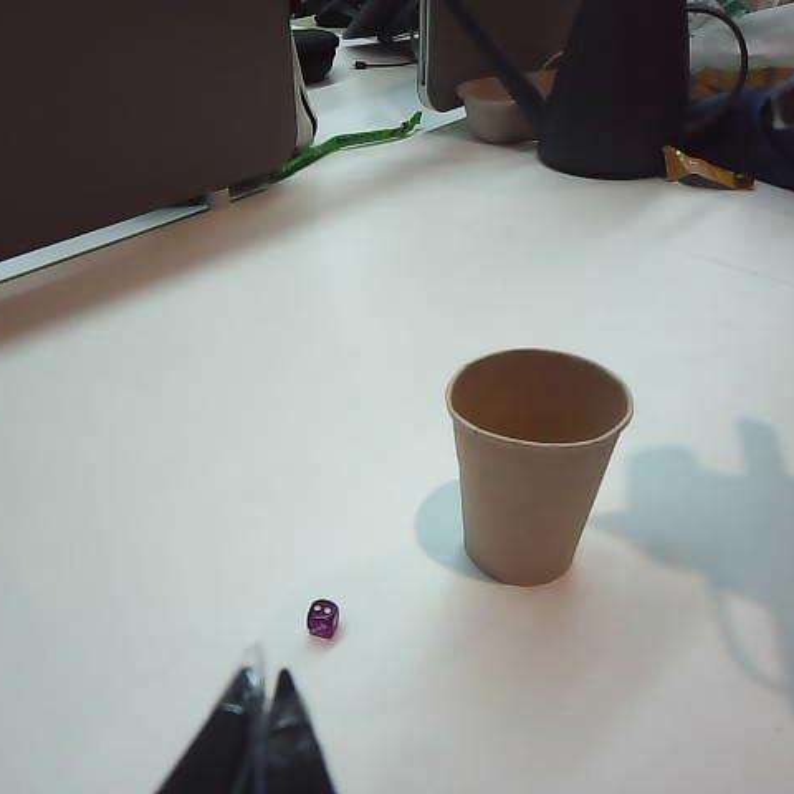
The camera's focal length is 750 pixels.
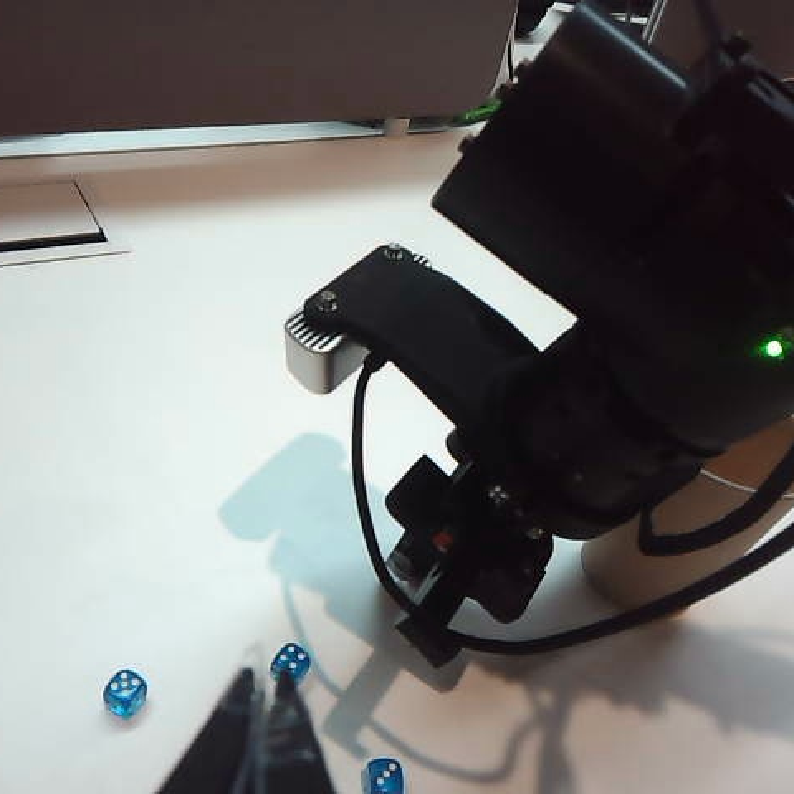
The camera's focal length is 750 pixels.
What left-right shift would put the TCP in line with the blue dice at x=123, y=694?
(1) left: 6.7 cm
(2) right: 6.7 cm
1

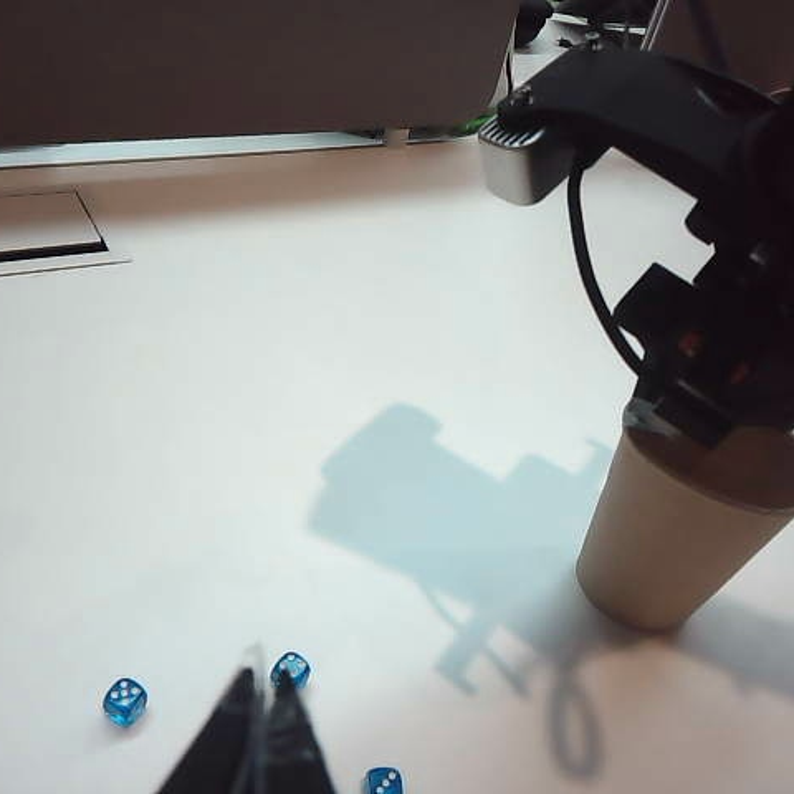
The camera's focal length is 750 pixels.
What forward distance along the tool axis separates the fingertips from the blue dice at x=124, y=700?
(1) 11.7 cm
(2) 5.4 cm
1

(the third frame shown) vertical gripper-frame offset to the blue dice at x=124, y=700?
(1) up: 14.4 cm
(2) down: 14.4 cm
2

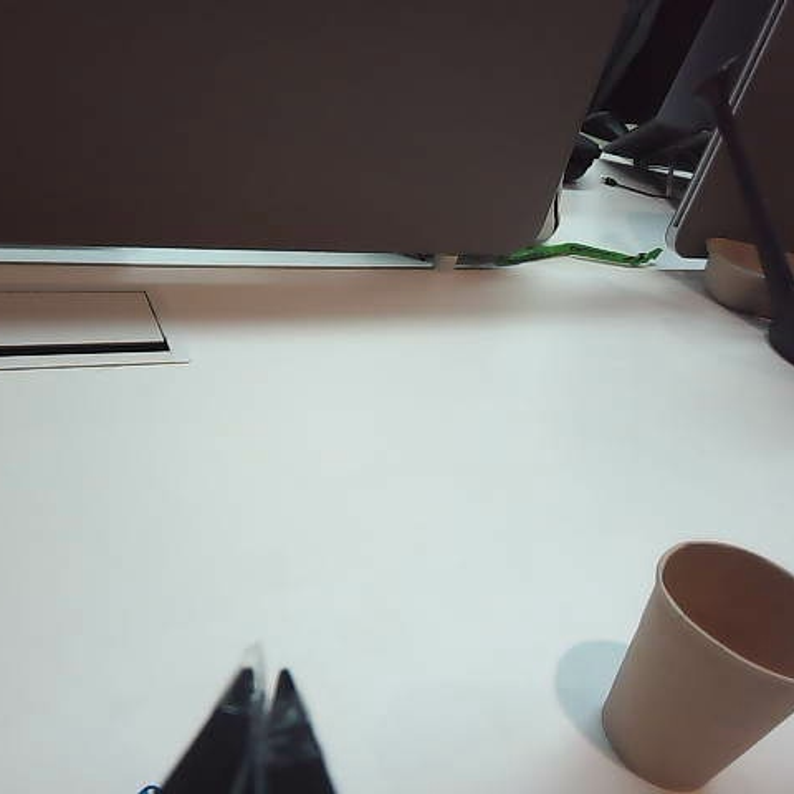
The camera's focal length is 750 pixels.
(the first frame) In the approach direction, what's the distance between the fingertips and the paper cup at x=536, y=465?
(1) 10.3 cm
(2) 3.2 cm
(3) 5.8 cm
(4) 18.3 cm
4

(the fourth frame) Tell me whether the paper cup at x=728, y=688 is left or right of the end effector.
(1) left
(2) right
2

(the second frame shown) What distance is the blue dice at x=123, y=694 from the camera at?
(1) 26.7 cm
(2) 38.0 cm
1

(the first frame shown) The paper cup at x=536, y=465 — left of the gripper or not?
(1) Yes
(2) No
2

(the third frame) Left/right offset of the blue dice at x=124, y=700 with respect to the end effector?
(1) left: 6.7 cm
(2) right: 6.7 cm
1

